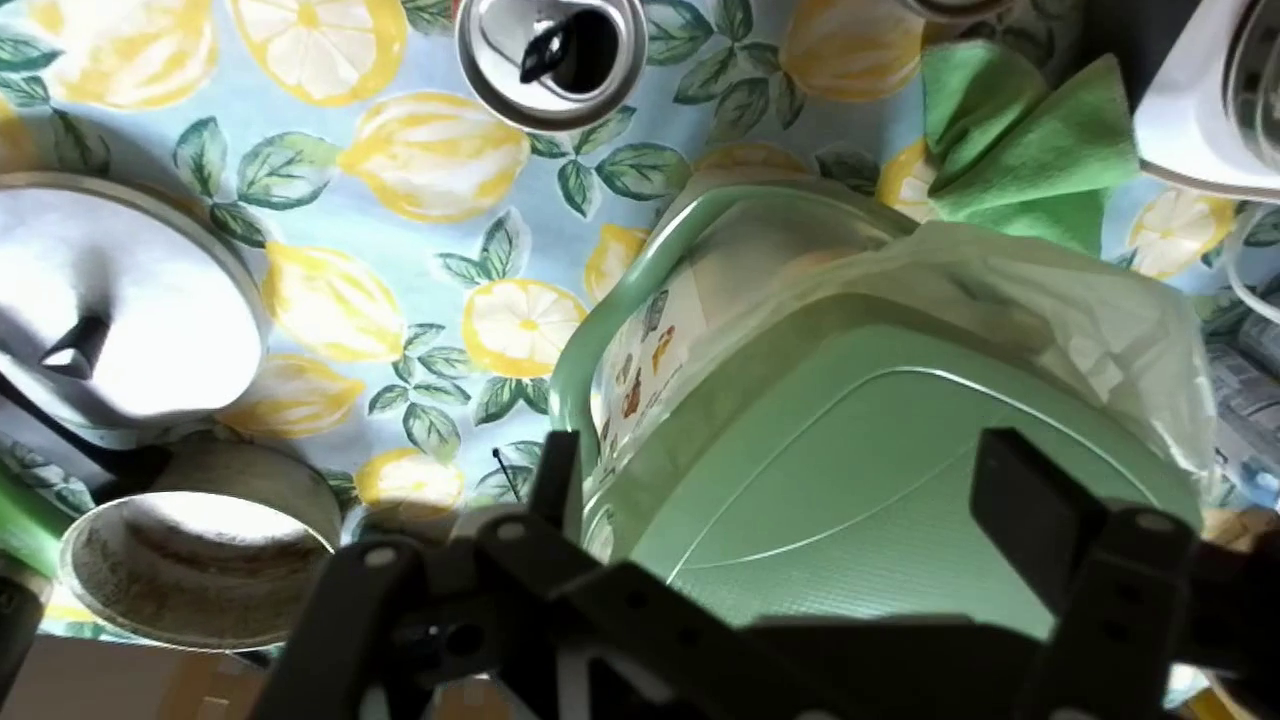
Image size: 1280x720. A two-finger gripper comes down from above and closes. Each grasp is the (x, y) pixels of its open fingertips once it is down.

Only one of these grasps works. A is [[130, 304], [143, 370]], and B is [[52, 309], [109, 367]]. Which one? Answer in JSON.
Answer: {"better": "B", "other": "slips"}

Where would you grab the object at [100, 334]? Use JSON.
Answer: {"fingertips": [[0, 326], [159, 343]]}

